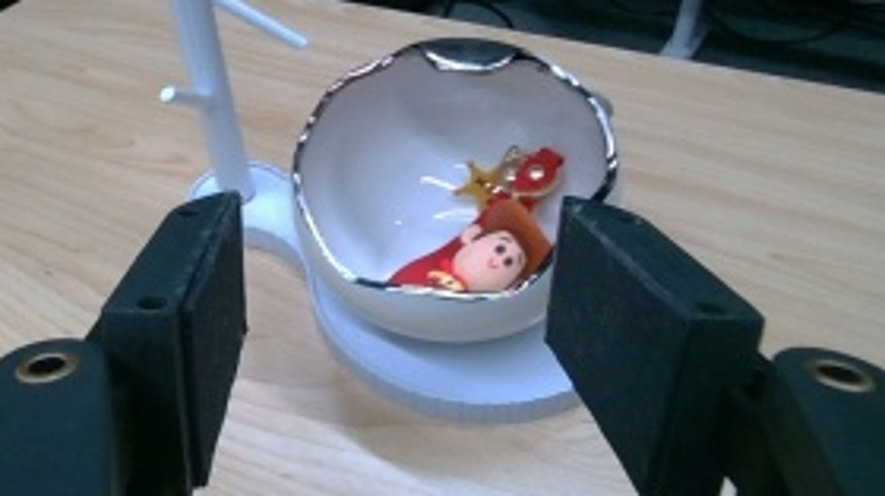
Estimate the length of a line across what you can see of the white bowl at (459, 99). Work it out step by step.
True size ≈ 12.7 cm
Edge pixels: (370, 321), (516, 49)
Size in pixels = √((516 − 370)² + (321 − 49)²) = 309 px
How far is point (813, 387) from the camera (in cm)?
6.4
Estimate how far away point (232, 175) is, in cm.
38.1
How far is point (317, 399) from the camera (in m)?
0.308
